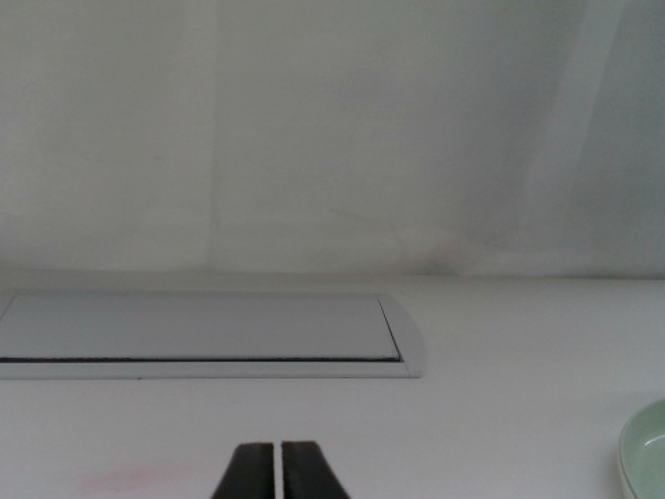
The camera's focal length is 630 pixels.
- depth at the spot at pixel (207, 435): 380 mm.
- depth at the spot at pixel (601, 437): 412 mm.
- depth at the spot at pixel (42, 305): 502 mm.
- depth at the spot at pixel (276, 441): 379 mm.
